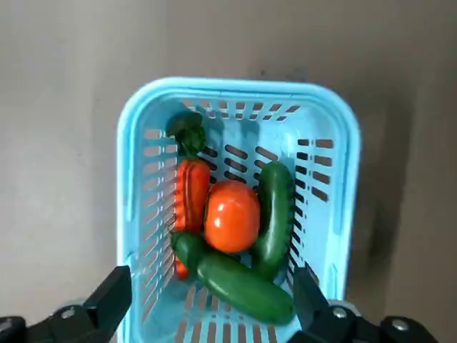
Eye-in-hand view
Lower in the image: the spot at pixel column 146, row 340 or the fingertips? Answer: The spot at pixel column 146, row 340
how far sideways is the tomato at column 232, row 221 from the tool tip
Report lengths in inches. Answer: 0.4 inches right
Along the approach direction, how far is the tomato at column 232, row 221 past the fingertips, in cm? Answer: 15.7 centimeters
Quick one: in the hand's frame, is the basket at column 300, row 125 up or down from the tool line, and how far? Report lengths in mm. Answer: 89 millimeters up
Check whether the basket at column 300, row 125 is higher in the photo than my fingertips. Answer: Yes
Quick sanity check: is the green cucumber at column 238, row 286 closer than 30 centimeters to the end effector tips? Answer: Yes
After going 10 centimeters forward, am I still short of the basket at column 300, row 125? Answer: Yes
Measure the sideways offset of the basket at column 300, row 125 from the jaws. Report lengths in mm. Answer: 87 millimeters right
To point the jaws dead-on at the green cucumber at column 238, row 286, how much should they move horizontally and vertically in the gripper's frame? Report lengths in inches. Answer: 0.7 inches right, then 3.7 inches down
